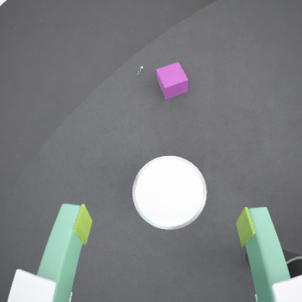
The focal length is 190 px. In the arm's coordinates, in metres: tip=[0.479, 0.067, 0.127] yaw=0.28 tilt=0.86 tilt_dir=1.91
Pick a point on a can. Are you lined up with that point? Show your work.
Can: at (169, 192)
Spot straight below the gripper: (170, 206)
Gap right in the image ≈ 0.000 m
Gap up in the image ≈ 0.014 m
Image right, in the arm's axes = (cos(yaw), sin(yaw)) = (cos(0.28), sin(0.28)) = (0.961, 0.276)
Image up, in the arm's axes = (-sin(yaw), cos(yaw)) = (-0.276, 0.961)
Move = gap right · image right + gap up · image up = 0.000 · (0.961, 0.276) + 0.014 · (-0.276, 0.961) = (-0.004, 0.013) m
Goal = tip + move = (0.479, 0.067) + (-0.004, 0.013) = (0.475, 0.080) m
Distance to move = √((-0.004)² + 0.013²) = 0.014 m
Lined up (within 0.02 m)? 0.014 < 0.02, so yes
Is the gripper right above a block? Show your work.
Block: at (172, 80)
Spot straight below the gripper: (170, 206)
Gap right in the image ≈ -0.002 m
Gap up in the image ≈ 0.182 m
Image right, in the arm's axes = (cos(yaw), sin(yaw)) = (cos(0.28), sin(0.28)) = (0.961, 0.276)
Image up, in the arm's axes = (-sin(yaw), cos(yaw)) = (-0.276, 0.961)
Move = gap right · image right + gap up · image up = -0.002 · (0.961, 0.276) + 0.182 · (-0.276, 0.961) = (-0.052, 0.174) m
Goal = tip + move = (0.479, 0.067) + (-0.052, 0.174) = (0.427, 0.241) m
Distance to move = √((-0.052)² + 0.174²) = 0.182 m
Lined up (within 0.02 m)? 0.182 ≥ 0.02, so no
